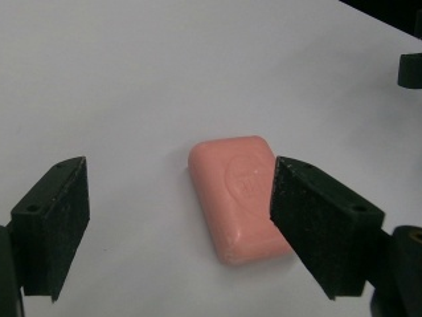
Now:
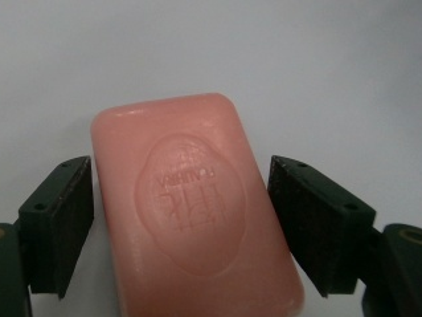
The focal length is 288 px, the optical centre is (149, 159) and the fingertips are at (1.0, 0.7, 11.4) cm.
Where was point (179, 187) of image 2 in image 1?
[246, 178]
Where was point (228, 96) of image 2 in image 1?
[262, 137]
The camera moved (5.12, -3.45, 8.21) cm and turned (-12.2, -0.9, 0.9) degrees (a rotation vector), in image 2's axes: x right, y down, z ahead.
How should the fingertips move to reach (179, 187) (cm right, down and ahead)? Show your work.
Same point in image 1: (246, 178)
Lens distortion: small
Without the rotation = (246, 178) rotated by (12.2, 0.9, -0.9) degrees = (252, 115)
Shift in x = 252 - 179 = 73 px
Pixels from centre = 252 - 149 = 103 px
Depth = (focal length * move right - pixels from centre * move ahead) / shift = (288 * 5.12 - 103 * 8.21) / 73 = (1474.56 - 845.63) / 73 = 628.93 / 73 = 8.6 cm
Right of the camera = (x - centre x) * depth / focal length = (179 - 149) * 8.6 / 288 = 0.9 cm
Down from the camera = (y - centre y) * depth / focal length = (187 - 159) * 8.6 / 288 = 0.8 cm
From the fingertips = (right, down, depth) - fingertips = (0.9, 0.8, 8.6) - (1.0, 0.7, 11.4) = (-0.1, 0.1, -2.8) cm
Between the fingers? maybe
